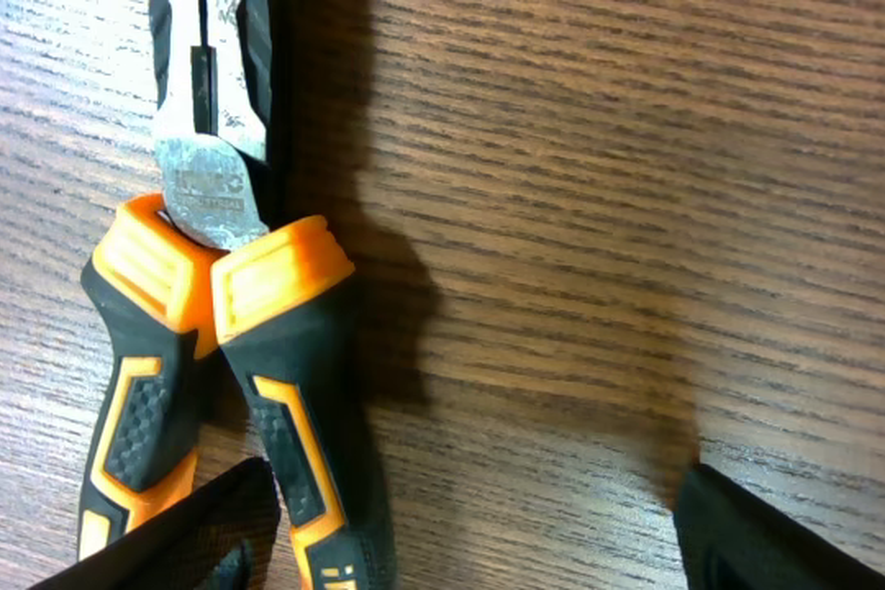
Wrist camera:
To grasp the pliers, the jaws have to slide left.
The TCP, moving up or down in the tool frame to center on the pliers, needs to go 1.5 inches up.
